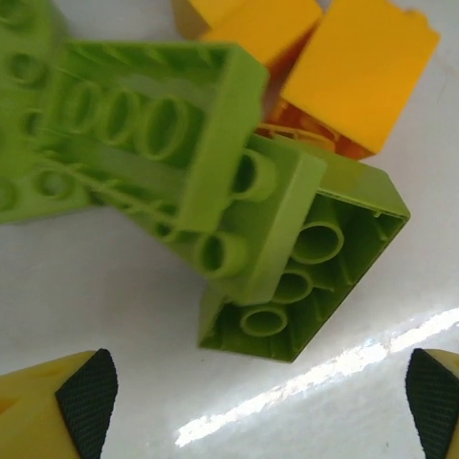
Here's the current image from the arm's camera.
Which direction along the image's vertical axis must the gripper shift to point at the lime green lego at column 347, row 193? Tell me briefly. In the picture, up.
Check whether the end effector's approach axis comes within 4 centimeters of the green brick at column 3, row 42. no
How far must I push the gripper forward so the fingertips line up with the green brick at column 3, row 42? Tell me briefly. Roughly 4.5 centimeters.
Which direction and how far sideways to align the fingertips with the lime green lego at column 347, row 193? Tell me briefly. Looks like 1.8 centimeters right.
